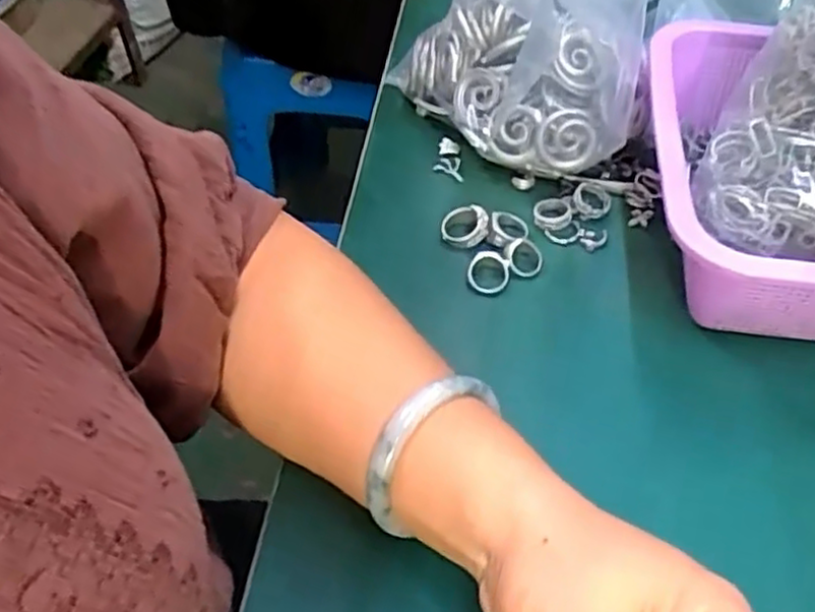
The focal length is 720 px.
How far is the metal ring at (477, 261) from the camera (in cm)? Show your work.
Opposite edges: (487, 250), (487, 295)
True span ≈ 2.6 cm
Apparent span = 295 - 250 = 45 px
Depth = focal length × true span / apparent span = 720 × 2.6 / 45 = 41.6 cm
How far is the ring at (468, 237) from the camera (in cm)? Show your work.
Opposite edges: (440, 226), (488, 226)
True span ≈ 2.9 cm
Apparent span = 488 - 440 = 48 px
Depth = focal length × true span / apparent span = 720 × 2.9 / 48 = 43.5 cm
